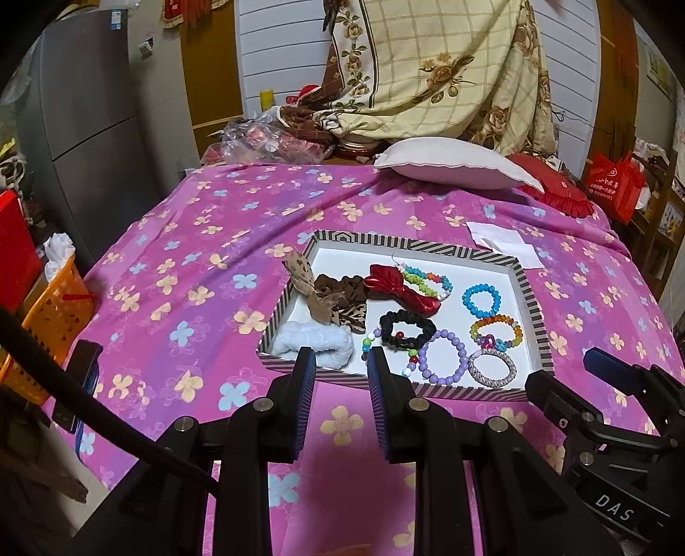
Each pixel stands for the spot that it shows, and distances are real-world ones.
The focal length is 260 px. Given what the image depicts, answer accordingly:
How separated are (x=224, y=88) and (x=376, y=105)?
0.773 metres

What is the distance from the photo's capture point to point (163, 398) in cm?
24.1

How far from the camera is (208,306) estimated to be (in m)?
0.345

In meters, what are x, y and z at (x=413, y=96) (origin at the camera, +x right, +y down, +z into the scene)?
(0.262, -0.708, 0.760)

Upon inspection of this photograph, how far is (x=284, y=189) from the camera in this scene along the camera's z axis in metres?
0.611

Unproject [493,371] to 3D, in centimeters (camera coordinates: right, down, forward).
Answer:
(17.6, 9.9, 26.1)

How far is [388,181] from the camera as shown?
24.56 inches

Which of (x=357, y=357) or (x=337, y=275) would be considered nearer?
(x=357, y=357)

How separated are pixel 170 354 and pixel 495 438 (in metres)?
0.358

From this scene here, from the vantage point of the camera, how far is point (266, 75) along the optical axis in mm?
887

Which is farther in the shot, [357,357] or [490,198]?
[490,198]

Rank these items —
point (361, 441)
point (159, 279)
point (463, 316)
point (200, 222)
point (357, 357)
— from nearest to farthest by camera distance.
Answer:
point (361, 441) → point (357, 357) → point (463, 316) → point (159, 279) → point (200, 222)

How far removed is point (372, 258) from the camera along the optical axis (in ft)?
1.334

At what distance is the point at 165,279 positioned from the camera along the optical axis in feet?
1.193

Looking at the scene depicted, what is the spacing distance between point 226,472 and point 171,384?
0.933ft

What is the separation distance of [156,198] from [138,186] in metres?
0.163

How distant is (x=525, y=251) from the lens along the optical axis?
1.353 feet

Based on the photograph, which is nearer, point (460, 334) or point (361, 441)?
point (361, 441)

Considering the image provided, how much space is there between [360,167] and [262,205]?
11.64 inches

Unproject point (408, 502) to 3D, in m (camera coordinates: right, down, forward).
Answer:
(0.059, 0.195, 0.173)

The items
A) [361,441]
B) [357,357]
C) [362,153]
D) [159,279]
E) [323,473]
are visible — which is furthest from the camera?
[362,153]

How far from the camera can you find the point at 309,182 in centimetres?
63.3

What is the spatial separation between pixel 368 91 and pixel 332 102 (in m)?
0.148
